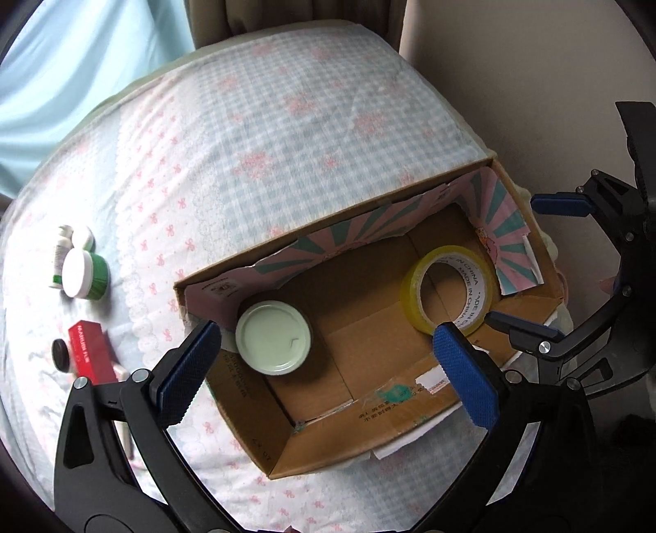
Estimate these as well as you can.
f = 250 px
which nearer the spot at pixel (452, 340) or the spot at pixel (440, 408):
spot at pixel (452, 340)
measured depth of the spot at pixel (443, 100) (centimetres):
36.7
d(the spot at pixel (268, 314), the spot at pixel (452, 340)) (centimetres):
16.5
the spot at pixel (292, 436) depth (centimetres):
19.5
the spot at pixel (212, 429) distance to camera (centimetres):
22.1
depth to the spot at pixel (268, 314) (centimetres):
21.8
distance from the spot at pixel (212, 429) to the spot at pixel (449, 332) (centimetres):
28.7
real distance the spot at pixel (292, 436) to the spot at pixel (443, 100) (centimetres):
54.4
